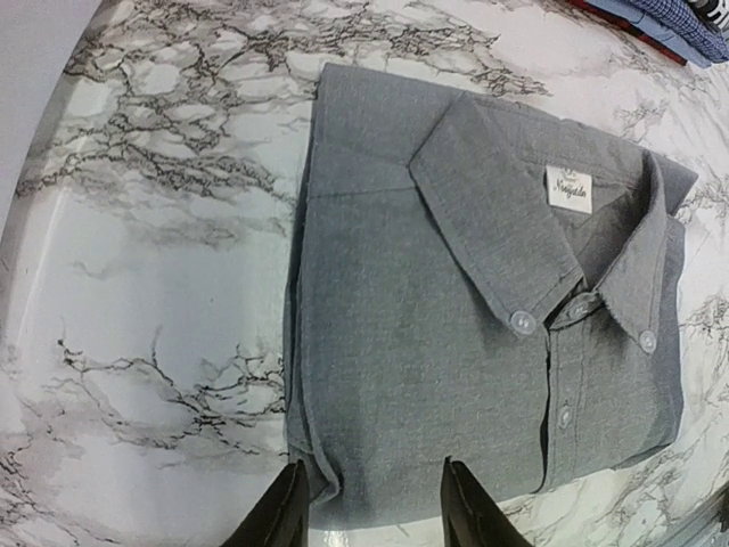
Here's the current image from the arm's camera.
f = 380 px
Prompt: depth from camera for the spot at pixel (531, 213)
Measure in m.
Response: approx. 0.166 metres

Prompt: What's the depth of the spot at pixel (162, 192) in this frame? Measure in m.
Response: approx. 0.164 metres

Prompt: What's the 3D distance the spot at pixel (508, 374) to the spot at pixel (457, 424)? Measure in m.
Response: approx. 0.035 metres

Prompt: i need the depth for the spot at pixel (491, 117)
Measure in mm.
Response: approx. 178 millimetres

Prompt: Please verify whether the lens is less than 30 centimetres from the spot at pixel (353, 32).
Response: yes

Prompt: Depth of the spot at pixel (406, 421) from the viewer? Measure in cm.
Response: approx. 16.3 centimetres

